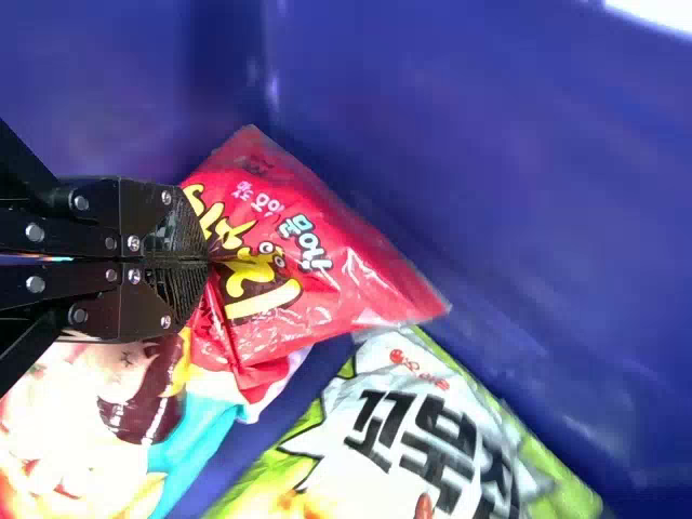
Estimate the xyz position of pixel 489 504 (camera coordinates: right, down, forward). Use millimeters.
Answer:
(79, 143, 242)

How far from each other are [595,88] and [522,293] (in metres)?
0.12

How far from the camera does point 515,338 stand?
0.855 ft

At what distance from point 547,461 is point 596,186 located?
19.4 cm

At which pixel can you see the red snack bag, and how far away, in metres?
(346, 281), 0.213 metres

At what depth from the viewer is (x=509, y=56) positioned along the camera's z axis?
16.6 centimetres

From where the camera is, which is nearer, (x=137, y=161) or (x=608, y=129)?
(x=608, y=129)

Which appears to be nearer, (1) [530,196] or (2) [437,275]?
(1) [530,196]

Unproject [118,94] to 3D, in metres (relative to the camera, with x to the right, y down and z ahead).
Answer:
(-0.118, -0.082, 0.214)

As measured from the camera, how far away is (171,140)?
25.1 cm

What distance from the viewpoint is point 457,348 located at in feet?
1.01

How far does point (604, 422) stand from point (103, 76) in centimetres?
32.9

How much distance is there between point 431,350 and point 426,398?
0.04 m

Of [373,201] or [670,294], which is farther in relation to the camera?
[373,201]

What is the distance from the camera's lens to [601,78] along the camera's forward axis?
149mm

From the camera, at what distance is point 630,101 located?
0.482ft

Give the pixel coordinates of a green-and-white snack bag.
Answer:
(421,433)

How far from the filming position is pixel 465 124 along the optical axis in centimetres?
19.8

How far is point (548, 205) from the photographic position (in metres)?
0.19
